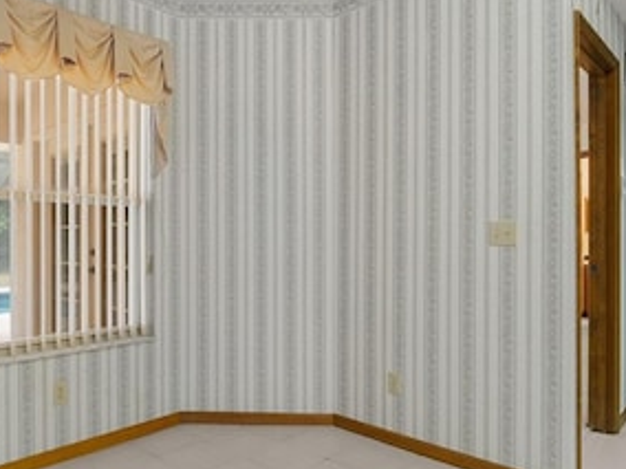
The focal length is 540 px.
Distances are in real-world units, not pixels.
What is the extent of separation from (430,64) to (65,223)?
6.93ft

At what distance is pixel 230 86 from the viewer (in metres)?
3.27

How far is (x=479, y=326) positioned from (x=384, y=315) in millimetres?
555

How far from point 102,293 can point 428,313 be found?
179cm

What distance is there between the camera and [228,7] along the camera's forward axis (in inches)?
129

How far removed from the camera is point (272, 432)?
3.13 m

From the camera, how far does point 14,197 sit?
2.47 metres

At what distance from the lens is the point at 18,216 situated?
250 cm

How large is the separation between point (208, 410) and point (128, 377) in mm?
568

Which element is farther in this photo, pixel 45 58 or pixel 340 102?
pixel 340 102

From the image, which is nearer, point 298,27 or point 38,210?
point 38,210

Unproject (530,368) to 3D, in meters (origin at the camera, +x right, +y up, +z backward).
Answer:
(0.95, -0.61, -2.56)

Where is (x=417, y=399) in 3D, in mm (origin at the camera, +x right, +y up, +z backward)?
(527, -884, -2932)

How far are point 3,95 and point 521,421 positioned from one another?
114 inches

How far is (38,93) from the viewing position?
259 cm

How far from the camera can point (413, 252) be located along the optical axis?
2970 mm

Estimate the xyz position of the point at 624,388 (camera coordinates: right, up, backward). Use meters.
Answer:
(1.89, -0.96, -3.58)

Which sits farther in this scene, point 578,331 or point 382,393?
point 382,393

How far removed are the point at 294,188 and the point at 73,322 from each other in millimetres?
1500

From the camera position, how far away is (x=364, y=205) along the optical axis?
320 cm

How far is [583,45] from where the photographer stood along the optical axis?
283cm
